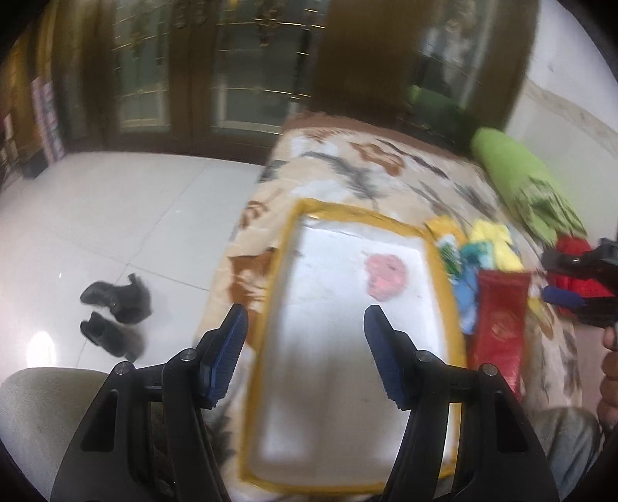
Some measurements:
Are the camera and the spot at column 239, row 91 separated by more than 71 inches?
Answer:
Nope
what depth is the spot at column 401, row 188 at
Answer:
About 16.1 inches
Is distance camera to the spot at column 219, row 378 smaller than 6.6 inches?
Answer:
Yep
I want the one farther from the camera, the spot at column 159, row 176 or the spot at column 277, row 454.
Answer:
The spot at column 159, row 176
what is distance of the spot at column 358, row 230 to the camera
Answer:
About 12.0 inches
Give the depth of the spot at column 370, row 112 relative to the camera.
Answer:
About 36.0 inches
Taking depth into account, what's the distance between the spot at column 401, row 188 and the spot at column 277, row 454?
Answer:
About 17.3 inches
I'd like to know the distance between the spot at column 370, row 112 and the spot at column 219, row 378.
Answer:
About 44.4 inches
